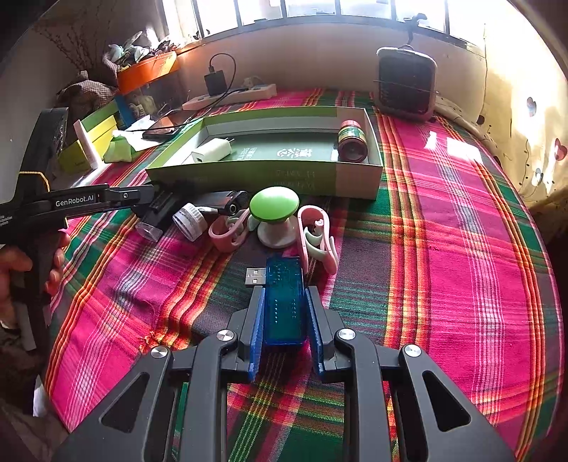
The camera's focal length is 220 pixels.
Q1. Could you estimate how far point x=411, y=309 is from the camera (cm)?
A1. About 11.5 cm

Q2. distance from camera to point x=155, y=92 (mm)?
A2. About 492 mm

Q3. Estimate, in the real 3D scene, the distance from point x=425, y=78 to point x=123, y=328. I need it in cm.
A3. About 50.8 cm

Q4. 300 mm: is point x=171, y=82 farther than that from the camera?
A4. Yep

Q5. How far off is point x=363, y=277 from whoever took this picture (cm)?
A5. About 13.5 cm

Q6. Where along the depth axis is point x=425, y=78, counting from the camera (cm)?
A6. About 23.1 cm

